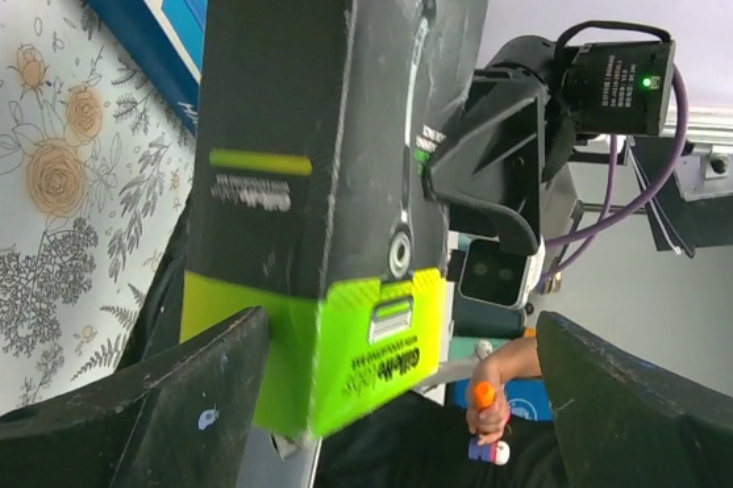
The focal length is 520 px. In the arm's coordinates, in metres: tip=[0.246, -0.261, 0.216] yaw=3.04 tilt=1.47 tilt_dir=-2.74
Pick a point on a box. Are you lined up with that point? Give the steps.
Box: pixel (344, 40)
Where the gripper would land if lowered straight down: (324, 313)
Offset right in the image ≈ 0.019 m
Offset up in the image ≈ 0.074 m
Image right, in the arm's axes = (cos(yaw), sin(yaw)) = (cos(3.04), sin(3.04)) = (-0.995, 0.101)
Image up, in the arm's axes = (-sin(yaw), cos(yaw)) = (-0.101, -0.995)
Move = offset right × image right + offset up × image up = 0.019 × (-0.995, 0.101) + 0.074 × (-0.101, -0.995) = (-0.026, -0.072) m
Goal = tip + move = (0.246, -0.261) + (-0.026, -0.072) = (0.220, -0.333) m
Distance to move = √((-0.026)² + (-0.072)²) = 0.077 m
Lined up (within 0.02 m)? 0.077 ≥ 0.02, so no
